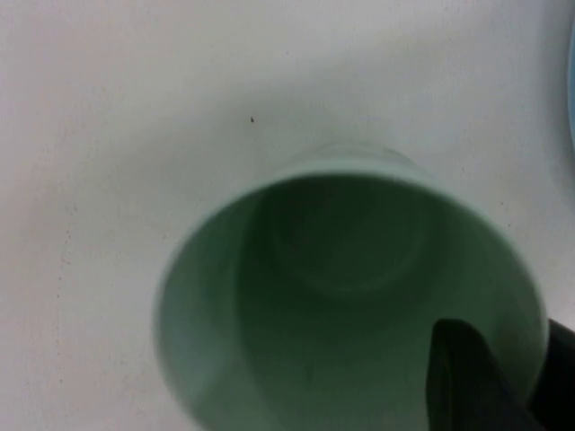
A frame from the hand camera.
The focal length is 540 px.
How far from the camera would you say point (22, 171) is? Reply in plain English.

From where the picture was taken, point (22, 171) is about 21.4 cm away.

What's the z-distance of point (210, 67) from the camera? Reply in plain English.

The camera is separated from point (210, 67) by 20.9 cm.

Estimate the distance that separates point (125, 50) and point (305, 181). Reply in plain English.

A straight line from point (125, 50) to point (305, 181) would be 8.5 cm long.

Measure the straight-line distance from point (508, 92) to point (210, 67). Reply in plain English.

The estimated distance from point (210, 67) to point (508, 92) is 11.5 cm.

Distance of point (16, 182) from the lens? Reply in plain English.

Along the camera's viewing axis, point (16, 182) is 21.5 cm out.

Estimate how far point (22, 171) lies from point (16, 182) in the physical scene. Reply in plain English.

The actual distance between point (16, 182) and point (22, 171) is close to 0.5 cm.

